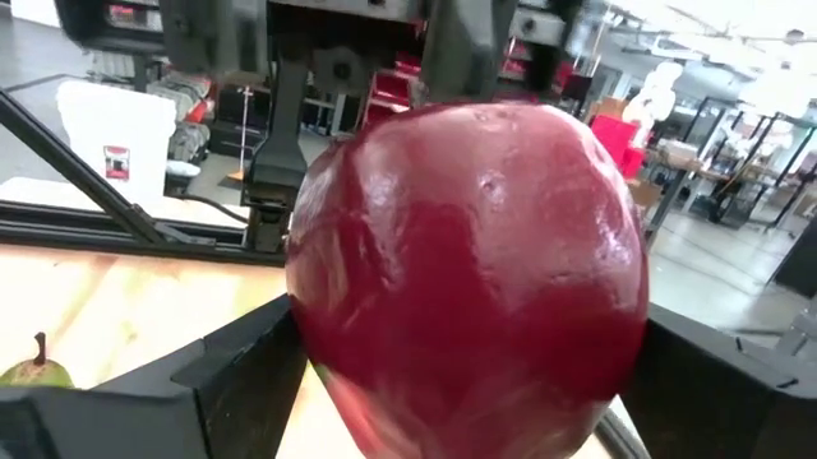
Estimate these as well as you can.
forward gap from fingertips along the tool axis to the green fruit at 38,371 (cm): 11.1
the green fruit at 38,371 left-right offset from the gripper axis (cm; use signs: + is right): -24.2
the darker red fruit at 466,267 up/down offset (gripper frame) (cm; use signs: + is down): -2.8
TCP vertical move in camera frame for the green fruit at 38,371: down
